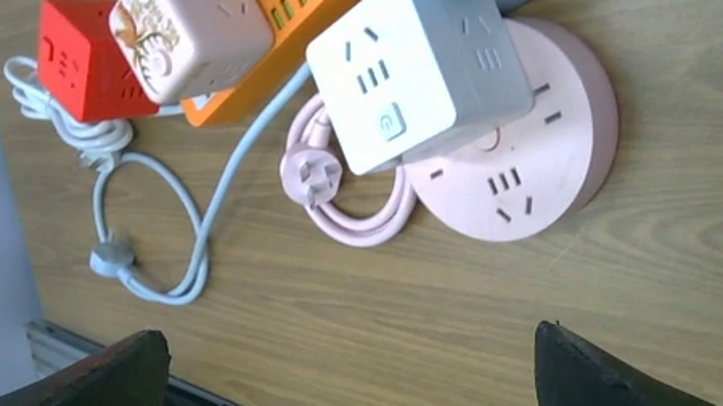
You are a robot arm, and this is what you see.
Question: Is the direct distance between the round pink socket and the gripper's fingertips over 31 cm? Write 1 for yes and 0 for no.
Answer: 0

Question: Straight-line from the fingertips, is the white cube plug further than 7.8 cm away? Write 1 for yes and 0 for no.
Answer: 1

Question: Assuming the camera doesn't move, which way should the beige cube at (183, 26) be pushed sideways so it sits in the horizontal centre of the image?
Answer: Right.

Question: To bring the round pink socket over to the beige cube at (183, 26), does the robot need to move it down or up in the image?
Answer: Up.

